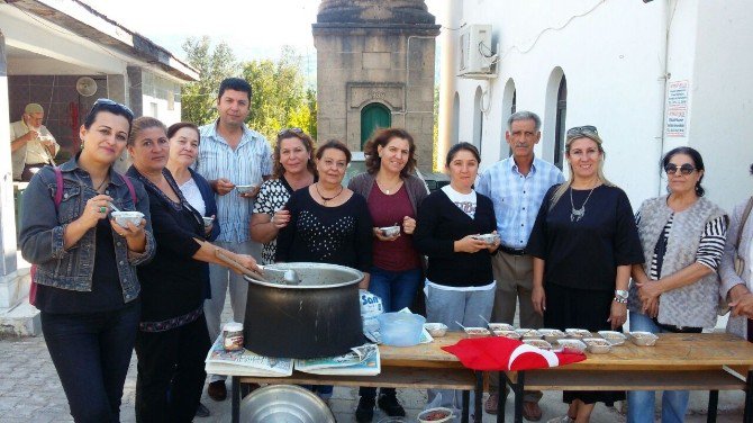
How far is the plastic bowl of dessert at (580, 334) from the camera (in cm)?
352.8
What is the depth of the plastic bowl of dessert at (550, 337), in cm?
349.6
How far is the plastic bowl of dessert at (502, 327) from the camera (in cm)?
362.7
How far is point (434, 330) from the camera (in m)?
3.54
